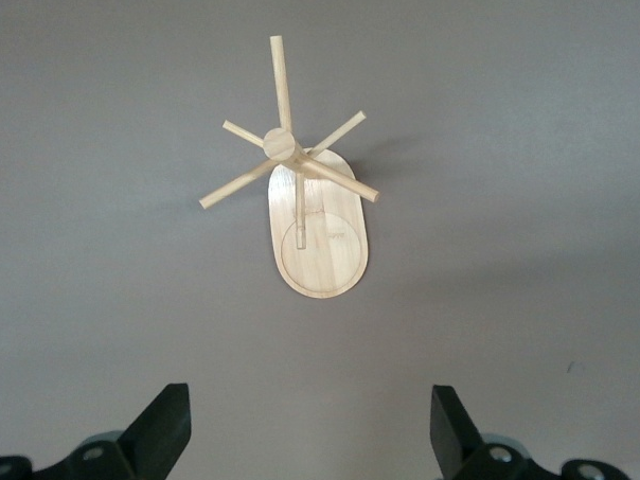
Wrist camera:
wrist camera: gripper needs up or down to point at the rack located at column 317, row 234? up
How far does the hand need to go straight ahead to be even with the rack located at column 317, row 234, in cm? 44.5
